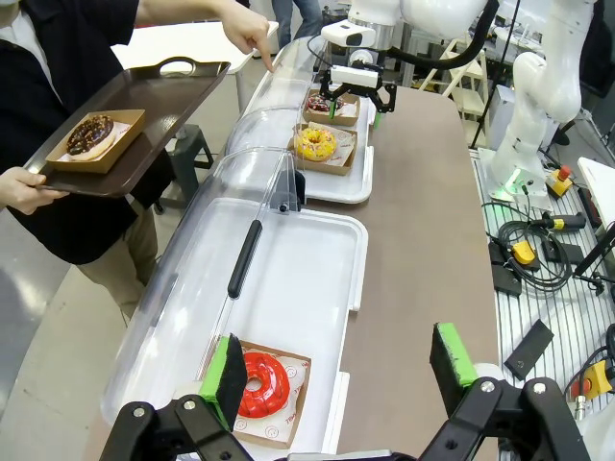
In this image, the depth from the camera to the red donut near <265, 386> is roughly 42.6 centimetres.
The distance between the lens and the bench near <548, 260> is 77.5 centimetres.
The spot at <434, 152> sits 79.3 centimetres from the camera.
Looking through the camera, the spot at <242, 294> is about 54.4 centimetres away.
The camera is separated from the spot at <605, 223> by 77.2 centimetres.
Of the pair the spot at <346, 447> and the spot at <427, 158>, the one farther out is the spot at <427, 158>.
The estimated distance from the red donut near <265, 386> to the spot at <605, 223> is 104.2 centimetres.
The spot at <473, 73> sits 163.1 centimetres from the camera.
